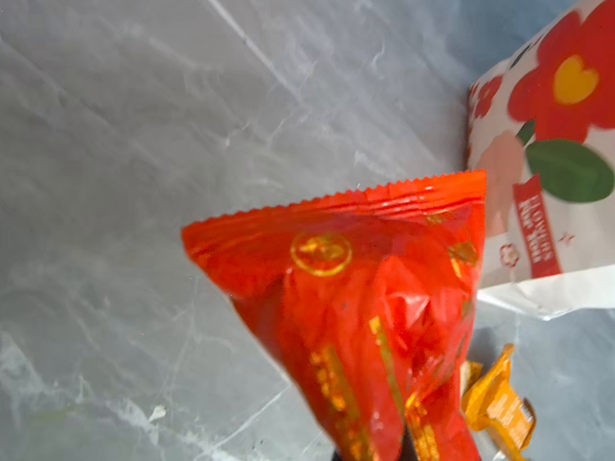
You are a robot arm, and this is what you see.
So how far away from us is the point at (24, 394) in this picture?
From the lens, the point at (24, 394) is about 208 mm away.
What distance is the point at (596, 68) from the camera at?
In this image, the depth of the point at (596, 68) is roughly 202 mm.
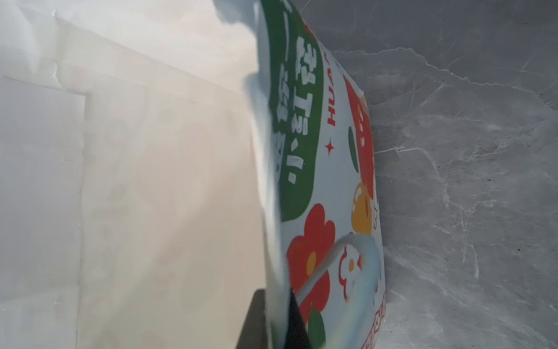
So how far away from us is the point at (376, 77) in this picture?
From the lens, the point at (376, 77) is about 330 mm away.
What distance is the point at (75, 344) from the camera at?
In this image, the depth of the point at (75, 344) is roughly 152 mm.
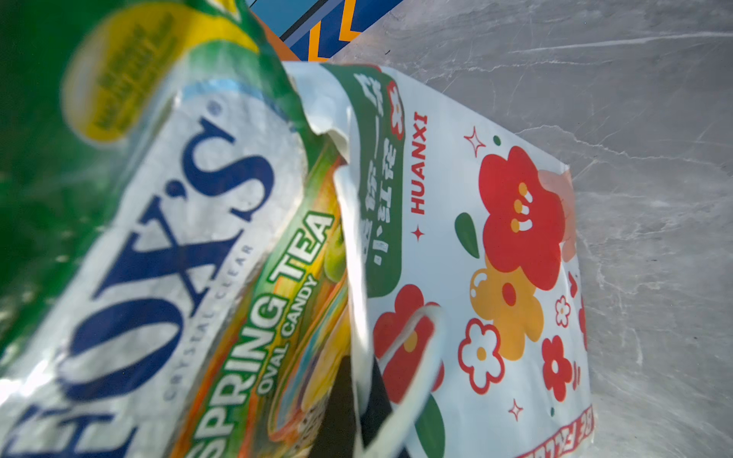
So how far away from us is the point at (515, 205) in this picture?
From the lens, the point at (515, 205) is about 180 mm away.
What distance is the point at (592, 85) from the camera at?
In this image, the depth of the point at (592, 85) is roughly 271 mm.
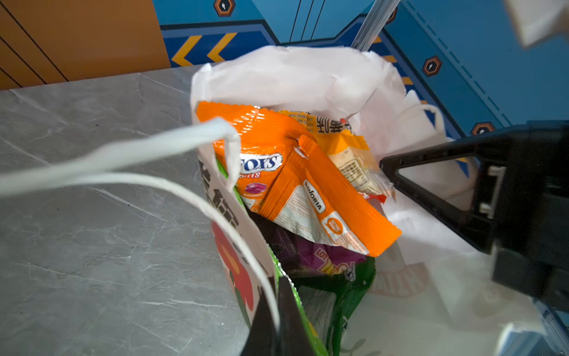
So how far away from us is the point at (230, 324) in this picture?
From the lens, the point at (230, 324) is about 312 mm away.
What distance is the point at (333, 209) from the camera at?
In this image, the depth of the point at (333, 209) is roughly 138 mm.
